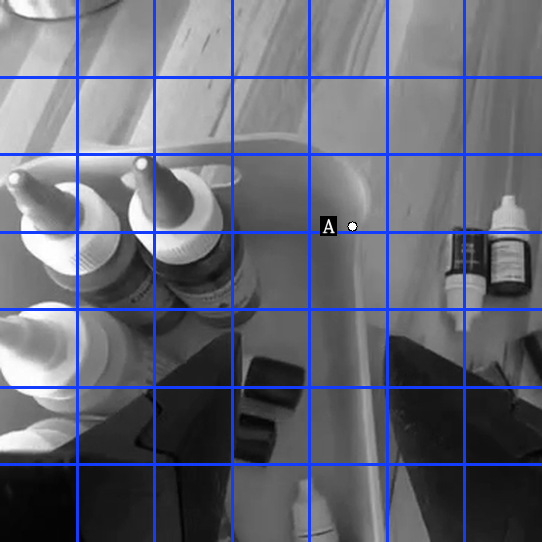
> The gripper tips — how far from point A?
about 3.4 inches
